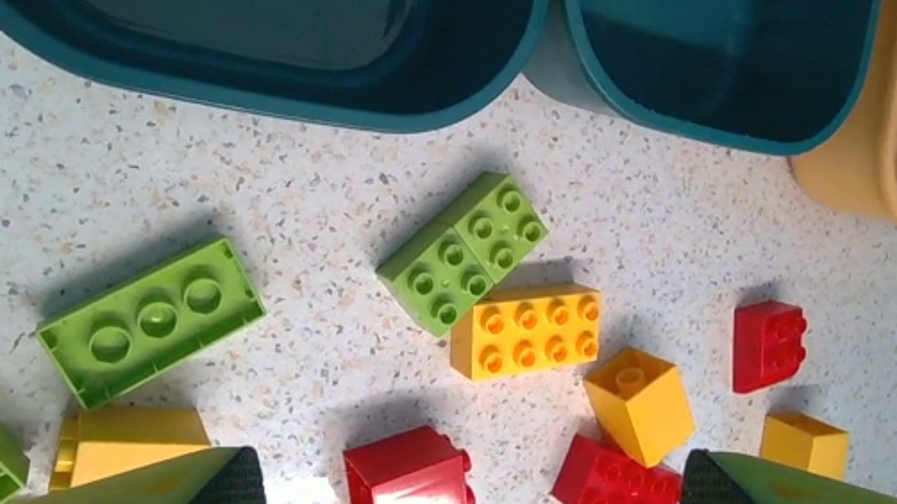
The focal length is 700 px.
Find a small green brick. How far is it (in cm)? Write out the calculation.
Location: (433, 276)
Endpoints: (405, 243), (467, 311)
Apparent size = √((467 − 405)² + (311 − 243)²) = 92 px
True size ≈ 3.6 cm
Distance from the camera = focal length × true size ÷ apparent size = 700 × 3.6 ÷ 92 = 27.4 cm
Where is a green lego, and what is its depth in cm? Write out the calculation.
Location: (143, 327)
Endpoints: (130, 281), (173, 363)
Apparent size = √((173 − 130)² + (363 − 281)²) = 93 px
True size ≈ 3.1 cm
Distance from the camera = focal length × true size ÷ apparent size = 700 × 3.1 ÷ 93 = 23.3 cm
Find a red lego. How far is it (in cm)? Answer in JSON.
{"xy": [410, 490], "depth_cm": 25.8}
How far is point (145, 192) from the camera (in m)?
0.232
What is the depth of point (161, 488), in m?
0.076
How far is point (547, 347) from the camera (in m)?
0.293
